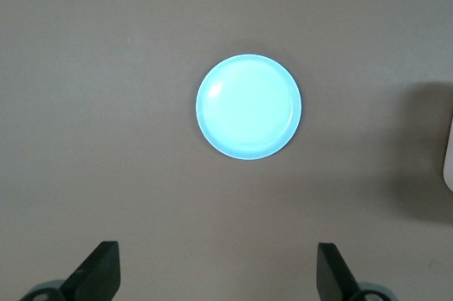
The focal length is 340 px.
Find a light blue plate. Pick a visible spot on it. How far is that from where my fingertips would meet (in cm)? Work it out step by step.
Where the fingertips would meet: pixel (218, 261), depth ≈ 16.4 cm
Light blue plate: pixel (249, 103), depth ≈ 60.4 cm
Forward = object depth − fingertip depth = 60.4 − 16.4 = 44.0 cm
Right of the fingertips ≈ 2.8 cm
Down from the fingertips ≈ -11.9 cm
Straight-line distance = √(forward² + right² + down²) = √(44.0² + 2.8² + (-11.9)²) = 45.7 cm
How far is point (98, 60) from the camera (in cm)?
60.8
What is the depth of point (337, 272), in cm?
12.2
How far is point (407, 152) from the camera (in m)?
0.61
